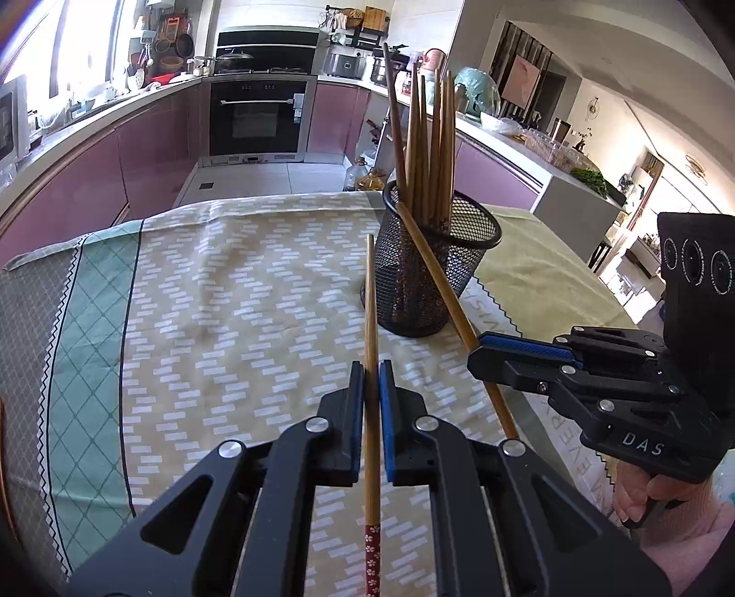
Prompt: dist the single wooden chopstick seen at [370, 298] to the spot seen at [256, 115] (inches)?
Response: About 91.4 inches.

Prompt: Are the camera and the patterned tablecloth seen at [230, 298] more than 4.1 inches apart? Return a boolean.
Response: true

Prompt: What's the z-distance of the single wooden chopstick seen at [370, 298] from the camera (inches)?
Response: Roughly 5.9 inches from the viewpoint.

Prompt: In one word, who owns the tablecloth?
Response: I can't tell who owns it from a photo.

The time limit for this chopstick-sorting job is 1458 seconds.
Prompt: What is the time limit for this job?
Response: 1458 seconds

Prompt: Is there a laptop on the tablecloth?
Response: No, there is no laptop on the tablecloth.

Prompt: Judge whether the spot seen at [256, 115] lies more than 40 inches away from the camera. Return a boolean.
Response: true

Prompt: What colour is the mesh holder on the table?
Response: Black

